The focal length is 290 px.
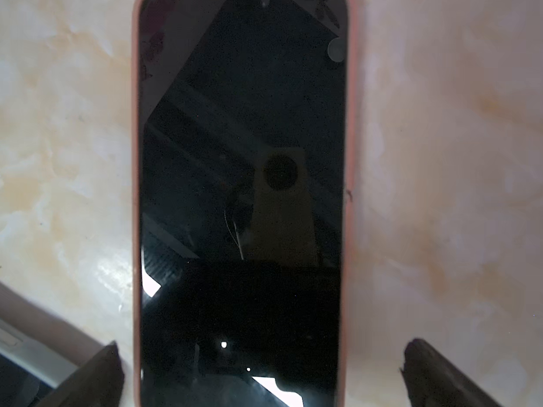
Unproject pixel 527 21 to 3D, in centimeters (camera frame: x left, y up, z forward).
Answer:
(-8.9, 5.9, 10.2)

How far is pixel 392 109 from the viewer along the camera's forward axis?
0.346ft

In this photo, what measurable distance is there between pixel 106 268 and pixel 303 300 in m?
0.076

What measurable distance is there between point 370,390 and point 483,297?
5.2 cm

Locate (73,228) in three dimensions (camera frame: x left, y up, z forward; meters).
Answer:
(0.076, -0.009, 0.111)

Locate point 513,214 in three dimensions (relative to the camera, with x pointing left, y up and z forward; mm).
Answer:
(-86, -3, 107)

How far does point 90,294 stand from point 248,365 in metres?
0.066

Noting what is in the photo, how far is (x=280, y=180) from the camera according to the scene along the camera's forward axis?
0.103 metres

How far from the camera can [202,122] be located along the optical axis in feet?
0.335

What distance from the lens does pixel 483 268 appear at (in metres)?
0.109

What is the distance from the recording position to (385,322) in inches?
4.37

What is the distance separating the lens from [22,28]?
4.18 inches

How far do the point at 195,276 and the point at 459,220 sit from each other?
97mm

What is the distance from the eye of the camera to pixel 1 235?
4.41 inches

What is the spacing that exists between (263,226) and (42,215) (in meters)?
0.086

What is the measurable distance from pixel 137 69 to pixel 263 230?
69 mm

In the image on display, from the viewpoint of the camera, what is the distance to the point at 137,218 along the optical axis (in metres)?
0.105

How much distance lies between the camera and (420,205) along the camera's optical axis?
0.108 meters
